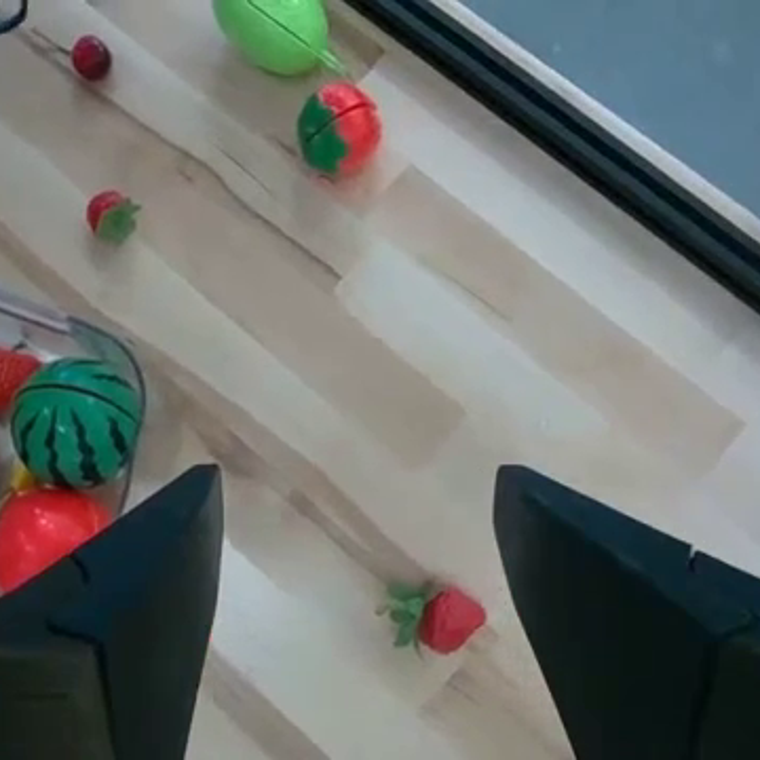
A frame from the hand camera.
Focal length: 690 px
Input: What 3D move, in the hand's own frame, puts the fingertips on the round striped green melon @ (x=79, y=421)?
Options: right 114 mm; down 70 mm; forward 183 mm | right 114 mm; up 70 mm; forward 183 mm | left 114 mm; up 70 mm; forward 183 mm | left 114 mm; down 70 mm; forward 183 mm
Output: left 114 mm; down 70 mm; forward 183 mm
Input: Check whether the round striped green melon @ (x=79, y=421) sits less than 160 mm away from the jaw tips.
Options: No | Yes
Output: No
